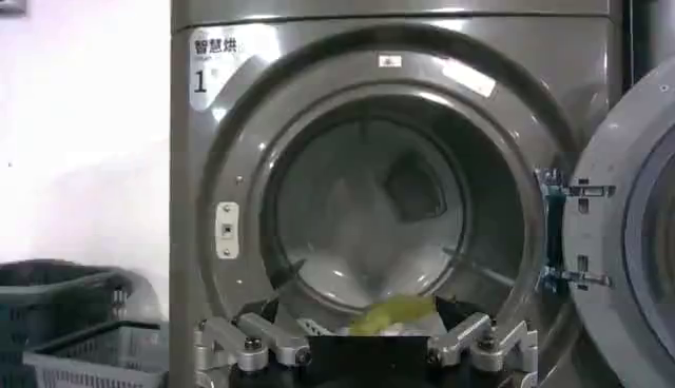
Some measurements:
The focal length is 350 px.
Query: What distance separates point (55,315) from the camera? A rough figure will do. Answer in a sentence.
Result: Relative to the camera, point (55,315) sits at a depth of 60 millimetres.
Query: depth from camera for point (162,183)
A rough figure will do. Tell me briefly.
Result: Along the camera's viewing axis, point (162,183) is 76 millimetres out.
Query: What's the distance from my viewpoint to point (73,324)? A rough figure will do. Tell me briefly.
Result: Point (73,324) lies at roughly 63 millimetres from the camera.
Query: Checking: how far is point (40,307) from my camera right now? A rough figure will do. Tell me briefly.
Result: The picture puts point (40,307) at a depth of 58 millimetres.
